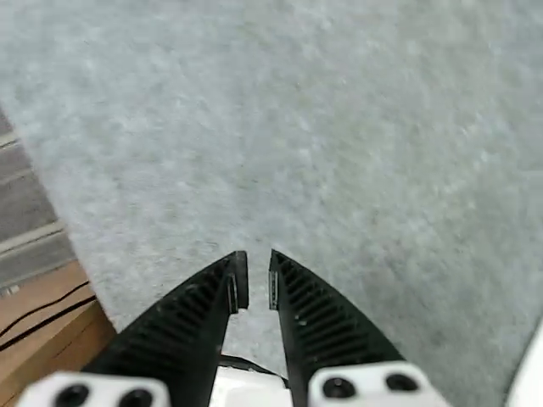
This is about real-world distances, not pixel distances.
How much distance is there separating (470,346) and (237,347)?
0.15 m

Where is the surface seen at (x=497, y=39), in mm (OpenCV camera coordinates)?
(135, -91, 221)

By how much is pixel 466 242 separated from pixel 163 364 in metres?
0.21

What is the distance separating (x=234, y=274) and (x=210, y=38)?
158 millimetres

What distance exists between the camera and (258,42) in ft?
0.74

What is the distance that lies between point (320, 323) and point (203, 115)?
16.5 cm

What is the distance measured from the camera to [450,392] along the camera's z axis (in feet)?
0.81

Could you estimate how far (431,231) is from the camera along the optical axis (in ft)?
0.77

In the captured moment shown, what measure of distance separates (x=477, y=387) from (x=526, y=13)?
228 mm

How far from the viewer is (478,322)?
24.2 cm

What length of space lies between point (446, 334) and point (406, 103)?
14.5cm

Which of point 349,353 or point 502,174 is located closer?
point 349,353

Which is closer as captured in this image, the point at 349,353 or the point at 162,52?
the point at 349,353

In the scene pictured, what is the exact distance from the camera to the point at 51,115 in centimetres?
23.2

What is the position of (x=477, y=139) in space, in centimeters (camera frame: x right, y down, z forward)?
(12.7, -3.5, 22.8)

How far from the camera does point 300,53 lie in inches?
8.90

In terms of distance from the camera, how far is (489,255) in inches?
9.33

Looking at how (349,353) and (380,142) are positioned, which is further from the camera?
(380,142)

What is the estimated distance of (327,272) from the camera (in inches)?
9.49

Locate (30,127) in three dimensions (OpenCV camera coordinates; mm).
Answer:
(-139, -43, 234)

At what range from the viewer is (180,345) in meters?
0.09
